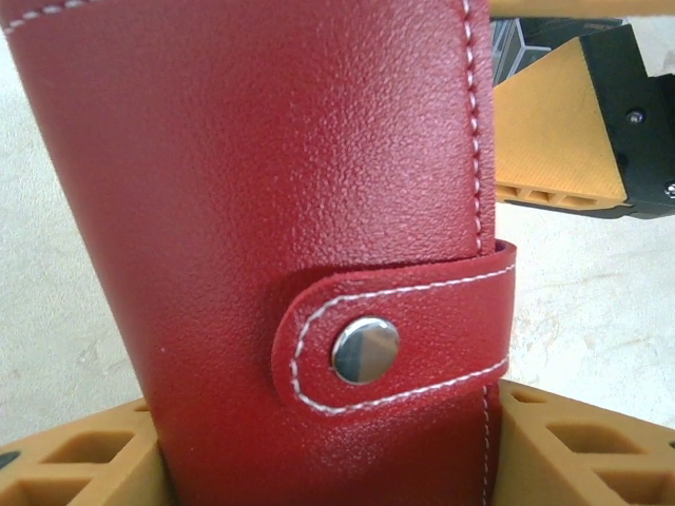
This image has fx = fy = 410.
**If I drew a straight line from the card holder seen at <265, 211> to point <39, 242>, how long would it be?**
0.199 meters

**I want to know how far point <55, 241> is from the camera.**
0.201 meters

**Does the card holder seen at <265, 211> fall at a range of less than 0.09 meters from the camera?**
yes

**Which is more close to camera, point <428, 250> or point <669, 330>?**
point <428, 250>

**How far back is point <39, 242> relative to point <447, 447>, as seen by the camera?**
0.132 meters

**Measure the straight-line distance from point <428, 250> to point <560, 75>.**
0.114 meters

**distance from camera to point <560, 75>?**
0.135 meters

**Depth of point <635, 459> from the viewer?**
0.058 meters

